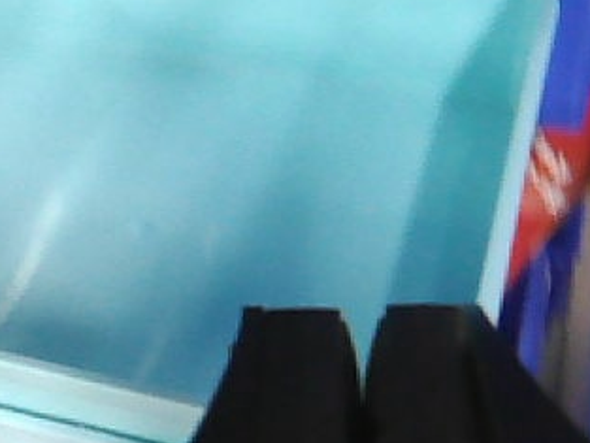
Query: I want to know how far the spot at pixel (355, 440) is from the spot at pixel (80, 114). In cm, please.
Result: Roughly 38.0 cm
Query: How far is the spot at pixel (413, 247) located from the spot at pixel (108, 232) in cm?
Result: Roughly 12.7 cm
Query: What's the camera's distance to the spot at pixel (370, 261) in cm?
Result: Roughly 38.9 cm
